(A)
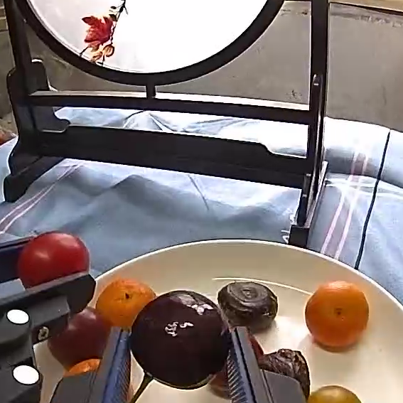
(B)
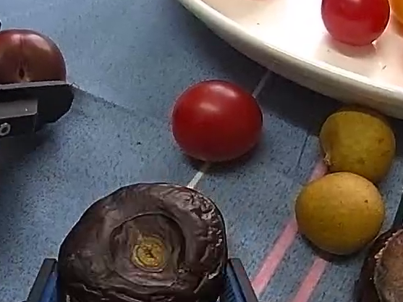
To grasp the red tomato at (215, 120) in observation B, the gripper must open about 3.1 cm.
